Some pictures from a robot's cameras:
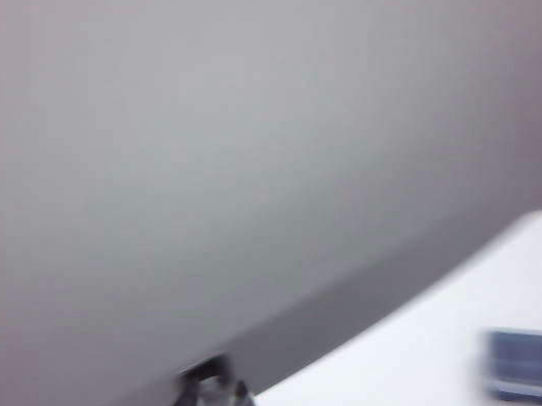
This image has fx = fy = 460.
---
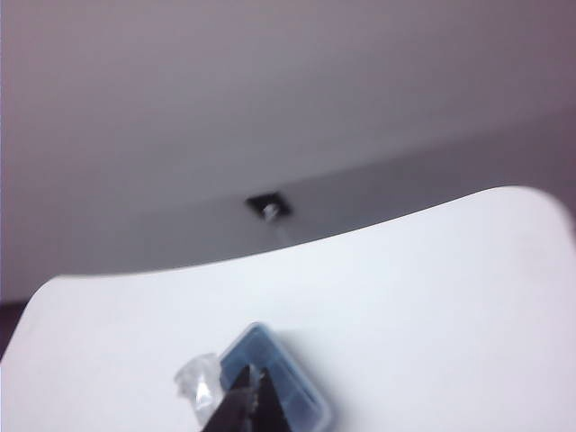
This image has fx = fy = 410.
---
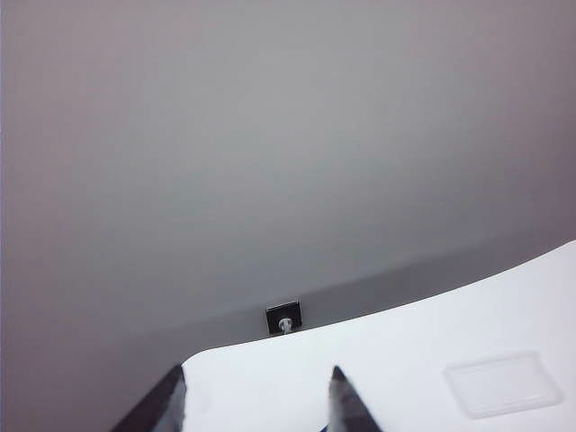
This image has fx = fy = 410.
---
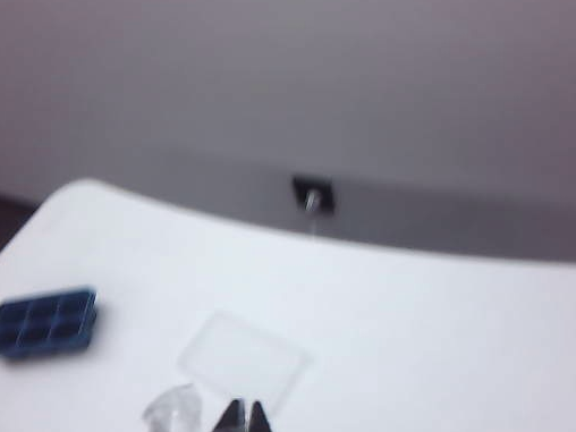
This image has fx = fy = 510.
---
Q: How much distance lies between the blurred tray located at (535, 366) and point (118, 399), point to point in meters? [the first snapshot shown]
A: 0.684
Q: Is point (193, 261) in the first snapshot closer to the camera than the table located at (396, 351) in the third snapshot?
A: no
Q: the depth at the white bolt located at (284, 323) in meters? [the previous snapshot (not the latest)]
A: 1.004
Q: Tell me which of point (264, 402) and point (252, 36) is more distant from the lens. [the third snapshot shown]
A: point (252, 36)
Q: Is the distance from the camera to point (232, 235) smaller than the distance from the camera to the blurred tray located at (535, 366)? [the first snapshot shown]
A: no
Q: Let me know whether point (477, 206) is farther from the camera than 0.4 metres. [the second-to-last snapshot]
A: yes
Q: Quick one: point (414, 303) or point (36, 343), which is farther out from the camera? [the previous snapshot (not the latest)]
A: point (36, 343)
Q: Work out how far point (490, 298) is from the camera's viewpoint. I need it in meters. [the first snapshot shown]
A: 0.543
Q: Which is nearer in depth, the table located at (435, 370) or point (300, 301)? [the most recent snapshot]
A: table located at (435, 370)
